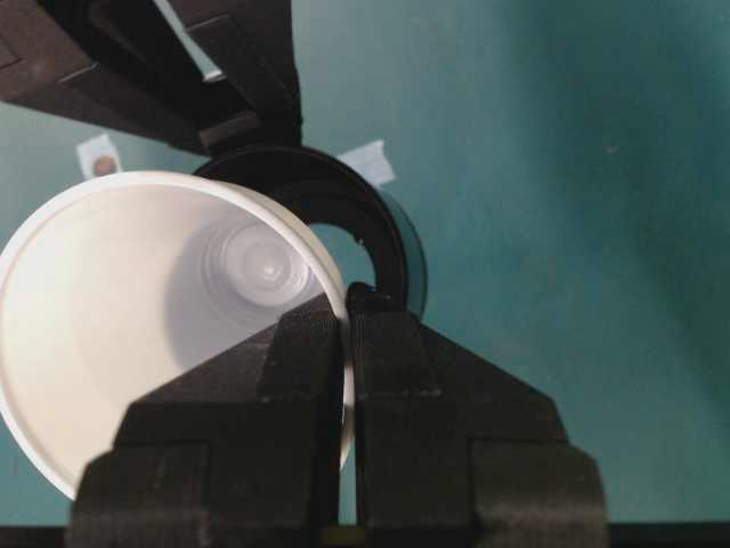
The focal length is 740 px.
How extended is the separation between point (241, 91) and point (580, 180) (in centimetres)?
18.8

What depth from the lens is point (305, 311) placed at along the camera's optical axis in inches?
5.20

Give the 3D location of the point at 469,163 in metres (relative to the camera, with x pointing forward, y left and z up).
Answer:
(0.311, -0.046, 0.051)

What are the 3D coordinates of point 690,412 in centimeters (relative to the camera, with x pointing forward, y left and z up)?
(29.7, -13.2, -5.1)

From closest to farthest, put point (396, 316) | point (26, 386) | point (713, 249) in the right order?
point (396, 316)
point (26, 386)
point (713, 249)

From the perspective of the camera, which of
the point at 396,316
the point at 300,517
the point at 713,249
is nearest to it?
the point at 300,517

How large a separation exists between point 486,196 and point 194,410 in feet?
0.787

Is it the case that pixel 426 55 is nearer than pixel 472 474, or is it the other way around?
pixel 472 474

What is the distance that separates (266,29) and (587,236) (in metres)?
0.201

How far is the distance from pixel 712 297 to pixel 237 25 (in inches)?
9.32

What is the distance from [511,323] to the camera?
0.307 metres

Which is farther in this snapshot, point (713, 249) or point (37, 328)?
point (713, 249)

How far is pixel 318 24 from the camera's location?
12.60 inches

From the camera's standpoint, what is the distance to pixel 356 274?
0.314 metres

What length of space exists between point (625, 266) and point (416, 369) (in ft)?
0.739

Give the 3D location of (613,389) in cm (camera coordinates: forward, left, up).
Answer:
(30.1, -10.3, -4.2)

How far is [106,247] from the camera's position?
0.158 meters

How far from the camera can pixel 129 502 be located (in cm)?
7.8

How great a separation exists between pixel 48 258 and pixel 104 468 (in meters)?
0.082

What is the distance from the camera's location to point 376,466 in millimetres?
83

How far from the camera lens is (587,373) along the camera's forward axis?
303 mm

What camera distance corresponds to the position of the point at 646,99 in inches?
11.92

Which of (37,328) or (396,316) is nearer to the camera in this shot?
(396,316)
